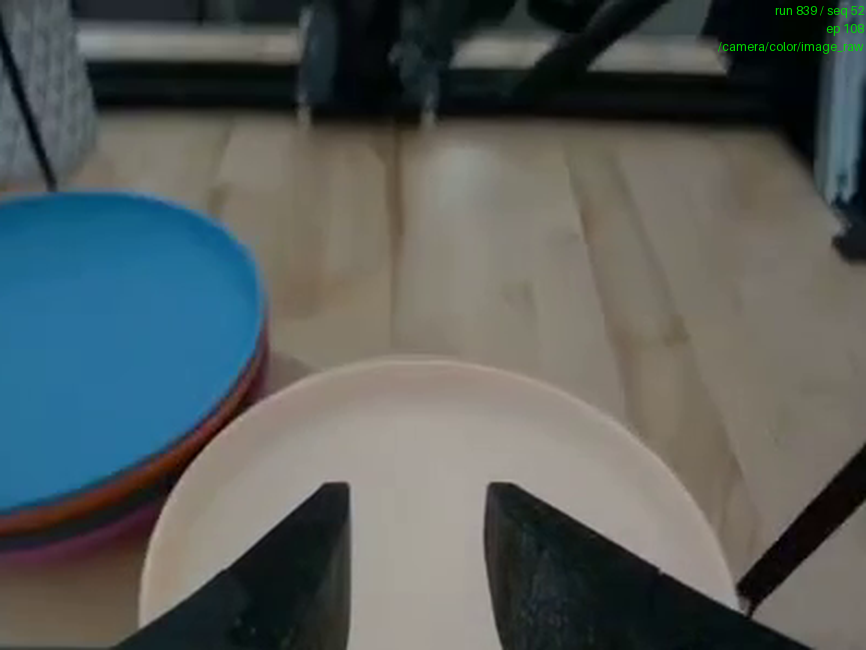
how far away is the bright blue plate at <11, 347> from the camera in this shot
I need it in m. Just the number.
0.324
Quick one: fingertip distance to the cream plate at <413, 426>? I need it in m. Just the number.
0.199
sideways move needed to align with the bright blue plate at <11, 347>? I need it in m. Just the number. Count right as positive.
-0.174
